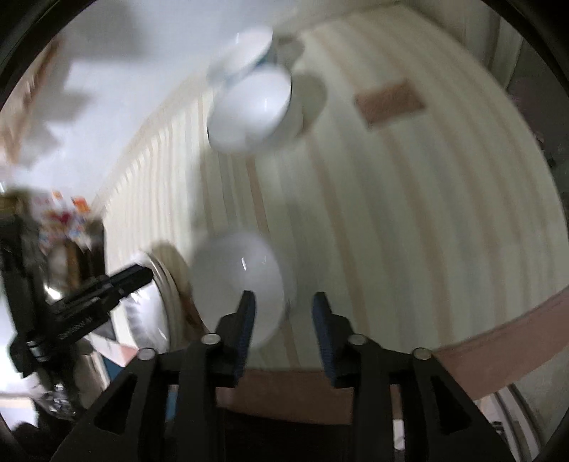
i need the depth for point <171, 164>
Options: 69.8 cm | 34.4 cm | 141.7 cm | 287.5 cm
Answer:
34.4 cm
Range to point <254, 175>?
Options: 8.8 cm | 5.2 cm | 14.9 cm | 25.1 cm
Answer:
25.1 cm
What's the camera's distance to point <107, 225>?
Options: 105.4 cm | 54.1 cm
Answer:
54.1 cm
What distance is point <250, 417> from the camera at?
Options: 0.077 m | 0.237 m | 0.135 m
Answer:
0.237 m
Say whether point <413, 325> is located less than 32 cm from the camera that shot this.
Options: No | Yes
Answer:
Yes
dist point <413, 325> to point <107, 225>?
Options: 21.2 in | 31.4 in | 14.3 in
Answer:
31.4 in
